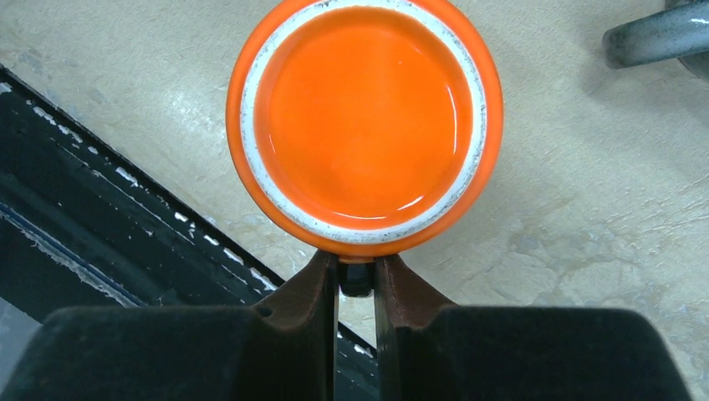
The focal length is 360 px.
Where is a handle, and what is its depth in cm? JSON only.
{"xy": [668, 35], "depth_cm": 11.9}
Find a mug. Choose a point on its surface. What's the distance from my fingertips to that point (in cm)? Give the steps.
Where the fingertips would meet: pixel (357, 243), depth ~ 15.0 cm
Mug: pixel (365, 92), depth ~ 10.7 cm
Ahead = object depth - fingertip depth = 10.7 - 15.0 = -4.3 cm
Right of the fingertips ~ 0.3 cm
Down from the fingertips ~ -4.9 cm
Distance = sqrt(ahead**2 + right**2 + down**2) = sqrt((-4.3)**2 + 0.3**2 + (-4.9)**2) = 6.5 cm
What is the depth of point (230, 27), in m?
0.176
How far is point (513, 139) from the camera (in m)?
0.183
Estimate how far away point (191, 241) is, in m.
0.202
